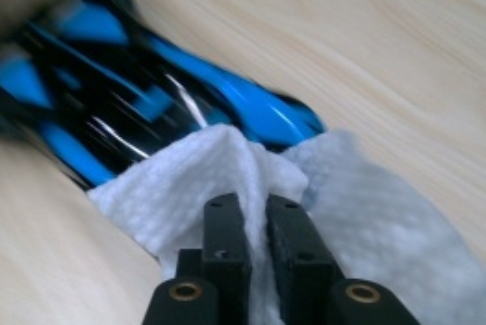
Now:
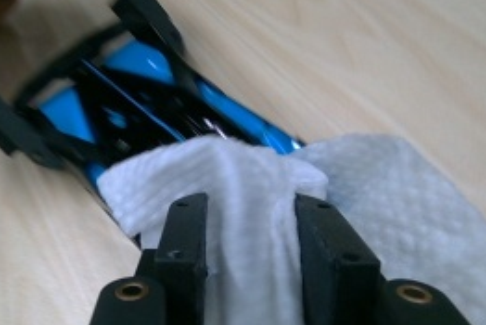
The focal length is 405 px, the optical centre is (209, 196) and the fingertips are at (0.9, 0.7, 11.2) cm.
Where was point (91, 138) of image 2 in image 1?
[48, 103]
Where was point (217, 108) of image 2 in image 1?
[172, 60]
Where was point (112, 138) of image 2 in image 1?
[67, 99]
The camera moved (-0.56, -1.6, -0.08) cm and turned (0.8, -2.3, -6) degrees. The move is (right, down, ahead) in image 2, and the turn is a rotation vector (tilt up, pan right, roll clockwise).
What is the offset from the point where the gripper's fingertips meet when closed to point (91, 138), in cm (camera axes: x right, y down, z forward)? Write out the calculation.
Match in image 1: (48, 103)
Lens distortion: small
Without the rotation = (48, 103) rotated by (-0.8, 2.3, 6) degrees = (77, 95)
Parallax in y = 95 - 138 = -43 px
Pixels from centre = 95 - 196 = -101 px
Depth = (focal length * move down - pixels from centre * move ahead) / parallax = (405 * (-1.6) - (-101) * (-0.08)) / (-43) = (-648 - 8.08) / (-43) = -656.08 / (-43) = 15.3 cm
Right of the camera = (x - centre x) * depth / focal length = (91 - 209) * 15.3 / 405 = -4.5 cm
Down from the camera = (y - centre y) * depth / focal length = (138 - 196) * 15.3 / 405 = -2.2 cm
Offset = (right, down, depth) - fingertips = (-4.5, -2.2, 15.3) - (0.9, 0.7, 11.2) = (-5.4, -2.9, 4.1) cm
Between the fingers? no
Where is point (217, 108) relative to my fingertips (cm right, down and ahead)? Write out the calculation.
Match in image 1: (172, 60)
Lens distortion: small
Without the rotation = (172, 60) rotated by (-0.8, 2.3, 6) degrees = (202, 64)
Parallax in y = 64 - 108 = -44 px
Pixels from centre = 64 - 196 = -132 px
Depth = (focal length * move down - pixels from centre * move ahead) / parallax = (405 * (-1.6) - (-132) * (-0.08)) / (-44) = (-648 - 10.56) / (-44) = -658.56 / (-44) = 15.0 cm
Right of the camera = (x - centre x) * depth / focal length = (217 - 209) * 15.0 / 405 = 0.3 cm
Down from the camera = (y - centre y) * depth / focal length = (108 - 196) * 15.0 / 405 = -3.3 cm
Offset = (right, down, depth) - fingertips = (0.3, -3.3, 15.0) - (0.9, 0.7, 11.2) = (-0.6, -4.0, 3.8) cm
Between the fingers? no
